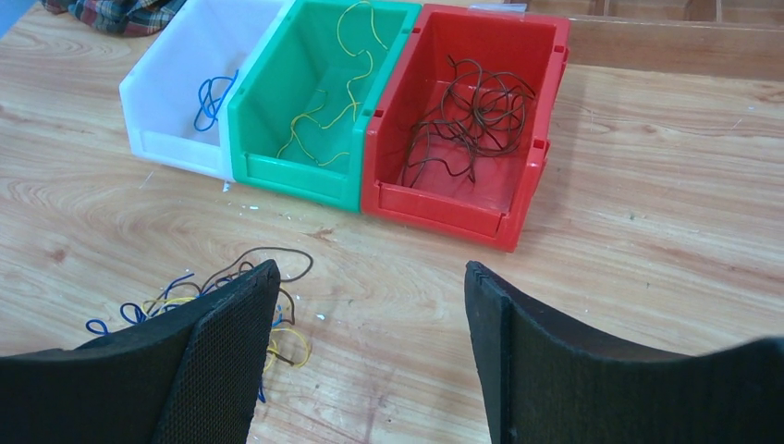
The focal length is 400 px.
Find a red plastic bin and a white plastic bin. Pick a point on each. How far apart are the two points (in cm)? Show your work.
Red plastic bin: pixel (513, 42), depth ≈ 32.3 cm
White plastic bin: pixel (208, 46), depth ≈ 42.2 cm
Gap in the image plane ≈ 29.7 cm
Depth gap = 42.2 − 32.3 = 9.9 cm
Straight-line distance = √(gap in the image plane² + depth gap²) = √(29.7² + 9.9²) = 31.3 cm
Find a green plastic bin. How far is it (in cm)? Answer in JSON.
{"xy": [303, 69], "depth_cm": 38.7}
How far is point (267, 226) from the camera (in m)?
0.355
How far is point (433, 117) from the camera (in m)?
0.373
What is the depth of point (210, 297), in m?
0.106
